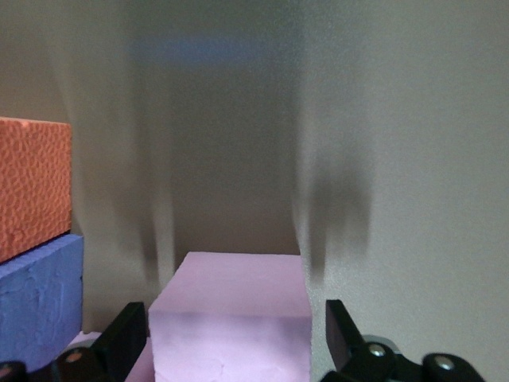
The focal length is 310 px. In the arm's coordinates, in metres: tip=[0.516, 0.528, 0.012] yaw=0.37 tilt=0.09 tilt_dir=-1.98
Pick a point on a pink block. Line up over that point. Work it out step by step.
Pink block: at (231, 318)
Where the gripper would land: (236, 304)
Offset right in the picture ≈ 0.005 m
Offset up in the picture ≈ 0.021 m, after correcting for the viewing angle (in raw pixels, the point is below the landing spot)
Picture right, in the arm's axes = (cos(yaw), sin(yaw)) = (cos(0.37), sin(0.37)) = (0.932, 0.362)
Picture up, in the arm's axes = (-sin(yaw), cos(yaw)) = (-0.362, 0.932)
Move = offset right * picture right + offset up * picture up = 0.005 * (0.932, 0.362) + 0.021 * (-0.362, 0.932) = (-0.003, 0.021) m
New position = tip + move = (0.516, 0.528) + (-0.003, 0.021) = (0.513, 0.549) m
Length of the move = sqrt((-0.003)^2 + 0.021^2) = 0.021 m
Lined up to begin with (within 0.02 m)? 0.021 >= 0.02, so no
